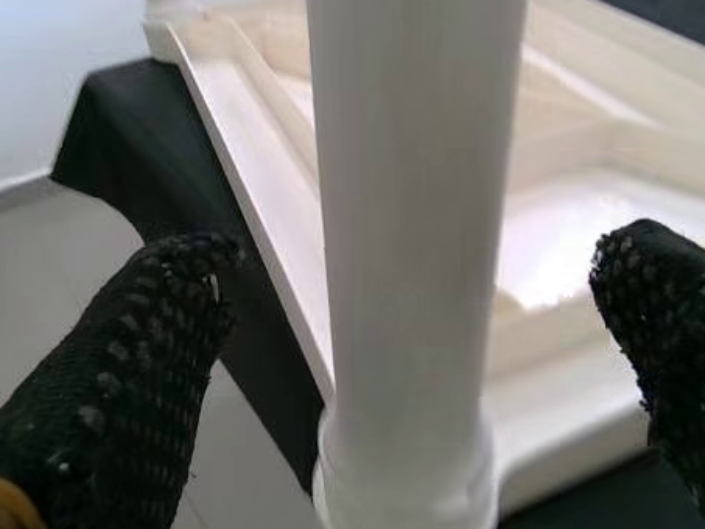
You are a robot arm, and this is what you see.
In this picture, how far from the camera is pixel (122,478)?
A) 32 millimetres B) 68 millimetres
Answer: B
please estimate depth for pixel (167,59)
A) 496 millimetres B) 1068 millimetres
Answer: A
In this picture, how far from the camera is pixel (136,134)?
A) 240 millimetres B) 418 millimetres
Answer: B
